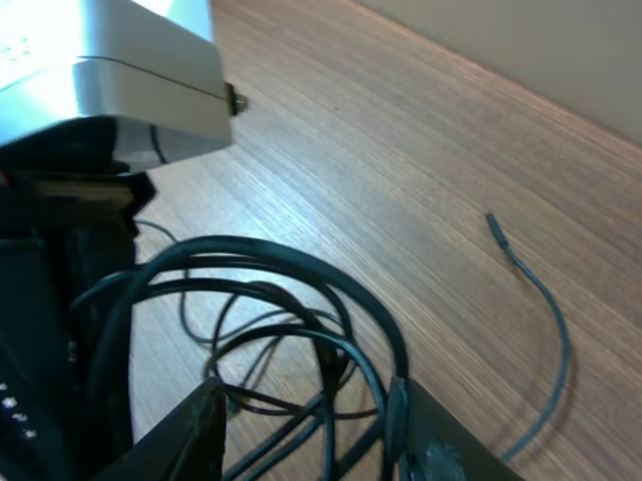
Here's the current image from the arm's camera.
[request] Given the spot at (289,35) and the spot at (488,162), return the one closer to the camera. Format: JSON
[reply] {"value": "spot at (488,162)"}
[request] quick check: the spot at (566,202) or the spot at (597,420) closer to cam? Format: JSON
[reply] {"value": "spot at (597,420)"}
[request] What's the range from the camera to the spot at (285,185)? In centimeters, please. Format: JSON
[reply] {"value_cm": 40.7}
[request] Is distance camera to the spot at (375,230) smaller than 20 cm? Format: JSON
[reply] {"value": false}
